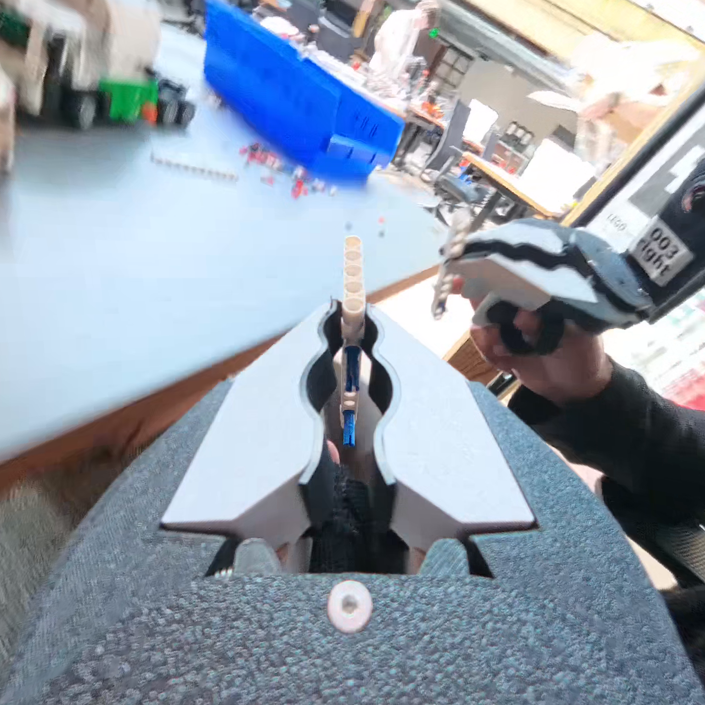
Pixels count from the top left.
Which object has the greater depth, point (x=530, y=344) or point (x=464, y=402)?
point (x=530, y=344)

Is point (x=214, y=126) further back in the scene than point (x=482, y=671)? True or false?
true

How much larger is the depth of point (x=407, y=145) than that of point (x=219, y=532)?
4715 millimetres

